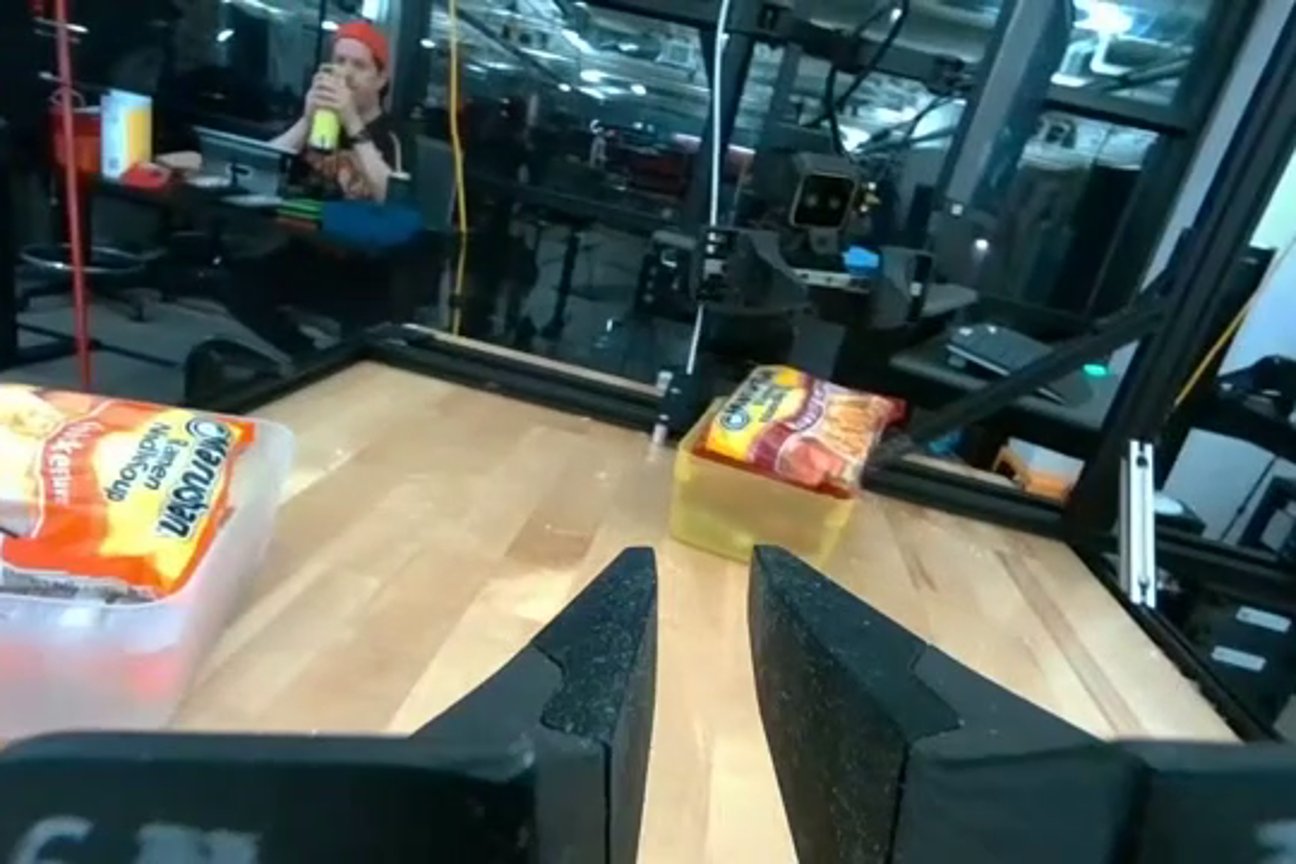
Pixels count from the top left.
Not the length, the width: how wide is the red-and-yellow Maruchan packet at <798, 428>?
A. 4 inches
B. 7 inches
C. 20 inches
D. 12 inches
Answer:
A
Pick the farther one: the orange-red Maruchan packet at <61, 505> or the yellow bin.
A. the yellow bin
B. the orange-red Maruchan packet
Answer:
A
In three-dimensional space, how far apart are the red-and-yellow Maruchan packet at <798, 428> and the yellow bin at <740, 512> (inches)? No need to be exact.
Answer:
3 inches
